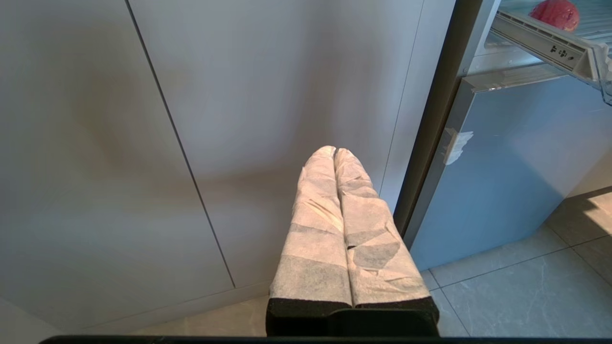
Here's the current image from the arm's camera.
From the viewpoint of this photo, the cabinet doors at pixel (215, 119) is 55.1 centimeters away.
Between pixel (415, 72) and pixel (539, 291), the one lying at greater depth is pixel (539, 291).
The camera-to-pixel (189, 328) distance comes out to 100.7 centimeters.
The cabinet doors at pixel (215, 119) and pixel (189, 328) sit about 78.2 centimeters from each other.
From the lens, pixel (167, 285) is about 86.3 centimeters away.
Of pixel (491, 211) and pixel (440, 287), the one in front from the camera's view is pixel (491, 211).
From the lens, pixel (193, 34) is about 44.6 centimeters away.
